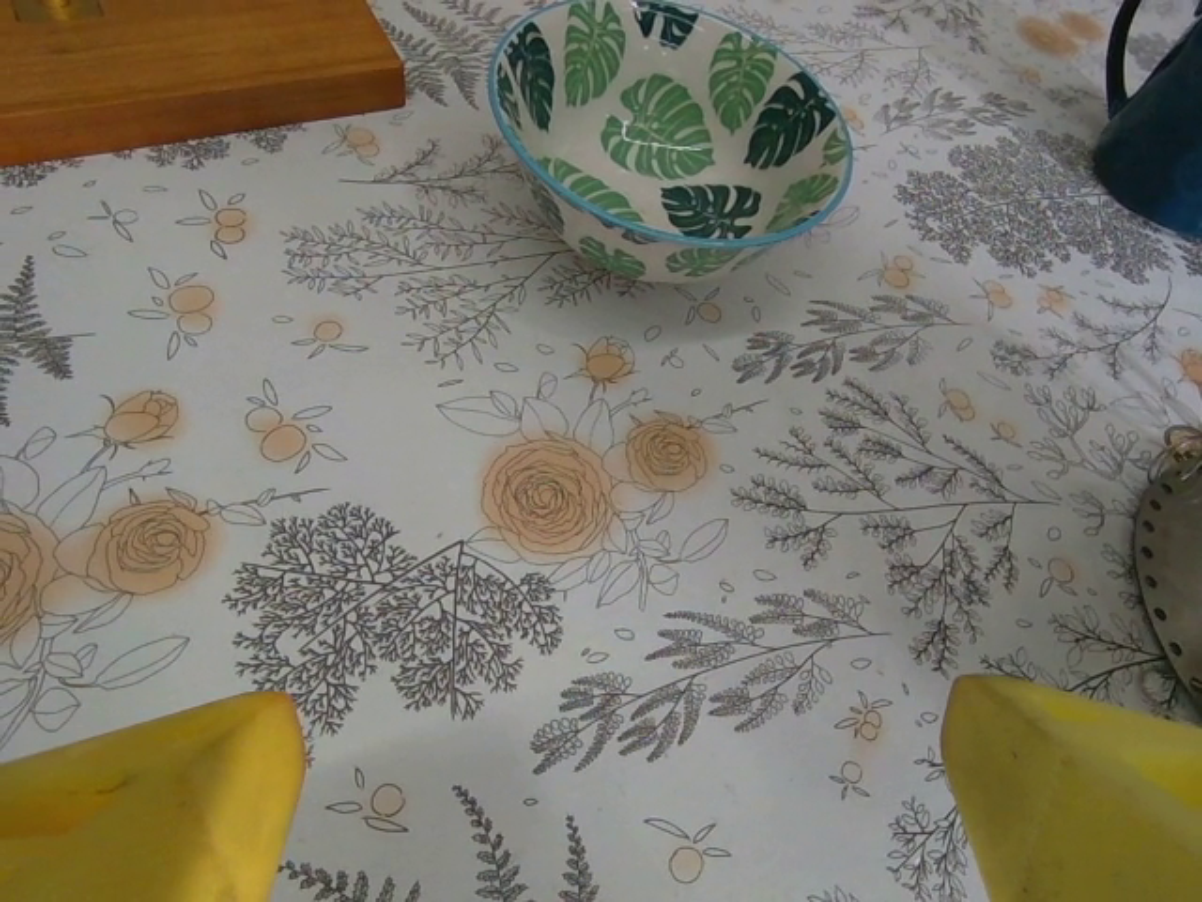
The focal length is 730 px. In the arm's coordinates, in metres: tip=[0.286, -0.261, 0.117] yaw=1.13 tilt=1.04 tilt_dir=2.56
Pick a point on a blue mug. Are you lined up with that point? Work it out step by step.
Blue mug: pixel (1150, 145)
Going straight down, the gripper lands at: (527, 815)
Error right in the picture ≈ 0.275 m
Error up in the picture ≈ 0.287 m
Picture right, in the arm's axes = (cos(yaw), sin(yaw)) = (cos(1.13), sin(1.13)) = (0.427, 0.904)
Picture up, in the arm's axes = (-sin(yaw), cos(yaw)) = (-0.904, 0.427)
Move = error right × picture right + error up × picture up = 0.275 × (0.427, 0.904) + 0.287 × (-0.904, 0.427) = (-0.142, 0.371) m
Goal = tip + move = (0.286, -0.261) + (-0.142, 0.371) = (0.144, 0.110) m
Distance to move = √((-0.142)² + 0.371²) = 0.397 m
Lined up (within 0.02 m)? 0.397 ≥ 0.02, so no
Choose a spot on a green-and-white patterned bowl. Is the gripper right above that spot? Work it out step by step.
Green-and-white patterned bowl: pixel (682, 149)
Going straight down, the gripper lands at: (527, 815)
Error right in the picture ≈ 0.045 m
Error up in the picture ≈ 0.237 m
Picture right, in the arm's axes = (cos(yaw), sin(yaw)) = (cos(1.13), sin(1.13)) = (0.427, 0.904)
Picture up, in the arm's axes = (-sin(yaw), cos(yaw)) = (-0.904, 0.427)
Move = error right × picture right + error up × picture up = 0.045 × (0.427, 0.904) + 0.237 × (-0.904, 0.427) = (-0.195, 0.142) m
Goal = tip + move = (0.286, -0.261) + (-0.195, 0.142) = (0.091, -0.119) m
Distance to move = √((-0.195)² + 0.142²) = 0.241 m
Lined up (within 0.02 m)? 0.241 ≥ 0.02, so no
